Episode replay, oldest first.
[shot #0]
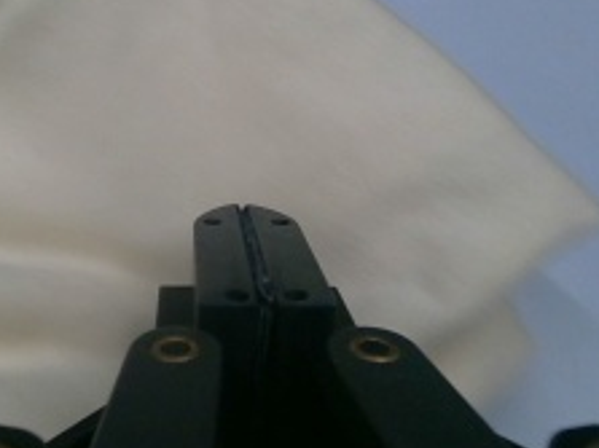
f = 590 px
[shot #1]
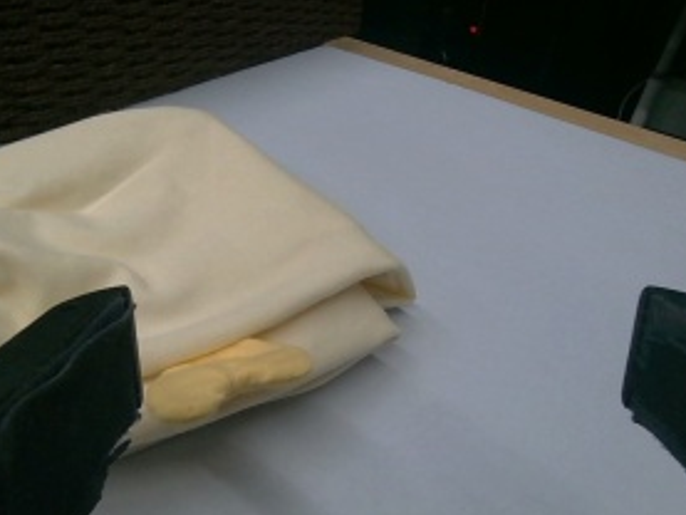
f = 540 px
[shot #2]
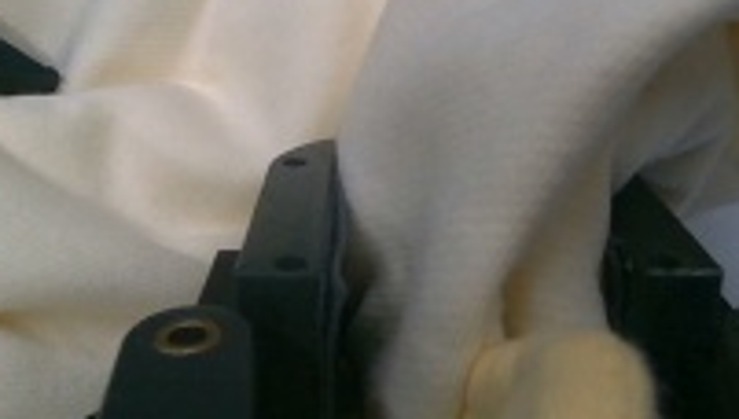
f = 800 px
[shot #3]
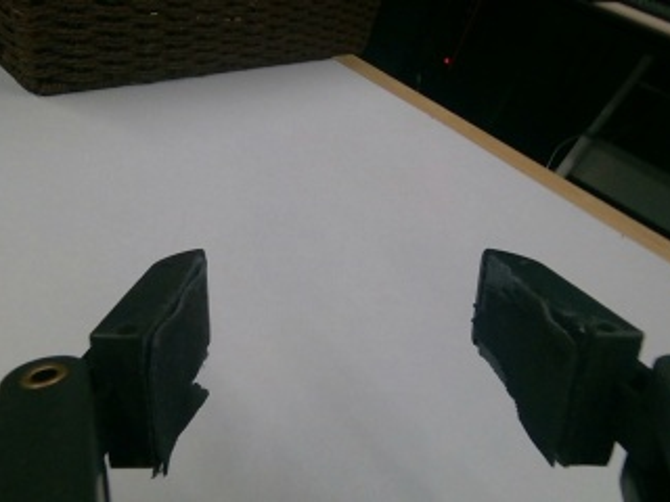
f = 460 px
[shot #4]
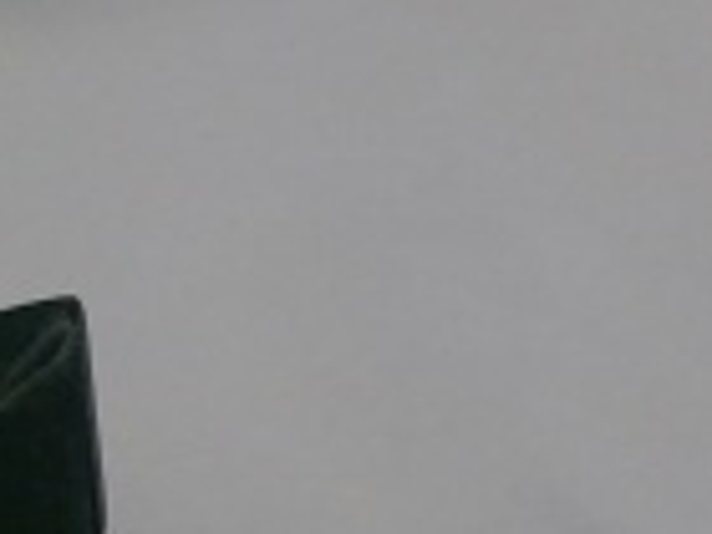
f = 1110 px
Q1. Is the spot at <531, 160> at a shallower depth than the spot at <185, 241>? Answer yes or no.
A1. No

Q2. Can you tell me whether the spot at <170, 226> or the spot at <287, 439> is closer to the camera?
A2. spot at <287, 439>

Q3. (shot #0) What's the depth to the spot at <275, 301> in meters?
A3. 0.074

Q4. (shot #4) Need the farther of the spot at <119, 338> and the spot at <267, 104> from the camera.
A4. spot at <267, 104>

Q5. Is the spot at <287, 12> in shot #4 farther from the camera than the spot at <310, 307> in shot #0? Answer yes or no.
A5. Yes

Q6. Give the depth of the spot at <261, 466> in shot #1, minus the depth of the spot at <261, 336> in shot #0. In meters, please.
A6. 0.094

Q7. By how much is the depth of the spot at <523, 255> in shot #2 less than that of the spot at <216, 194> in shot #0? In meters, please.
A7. 0.062

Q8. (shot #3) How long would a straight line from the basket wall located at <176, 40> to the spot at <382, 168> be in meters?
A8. 0.185

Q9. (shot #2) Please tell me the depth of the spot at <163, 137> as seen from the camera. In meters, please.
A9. 0.110

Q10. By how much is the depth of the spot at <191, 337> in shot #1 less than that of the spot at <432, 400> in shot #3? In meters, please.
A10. 0.051

